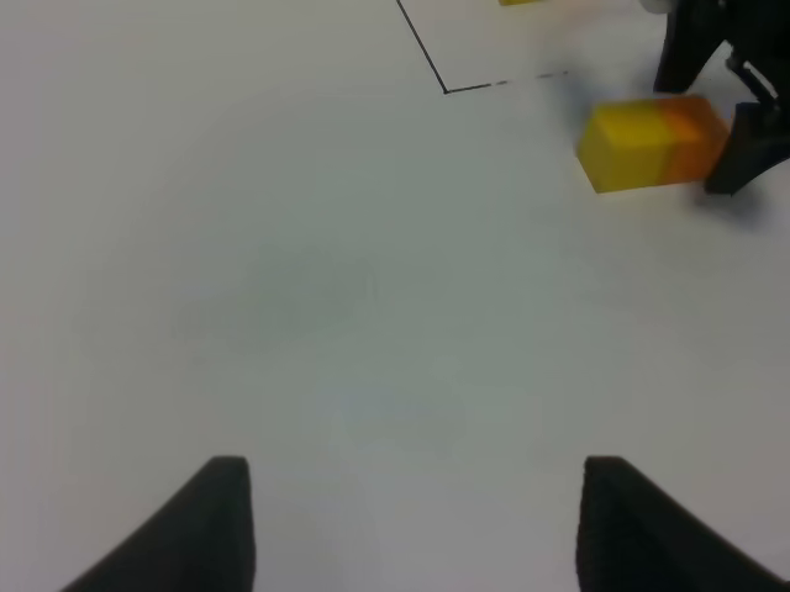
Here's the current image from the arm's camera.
Measured along the approach axis, the fingertips are short of the yellow block at [664, 141] by 35 centimeters.
Compared with the jaws, the yellow block at [664, 141] is off to the right.
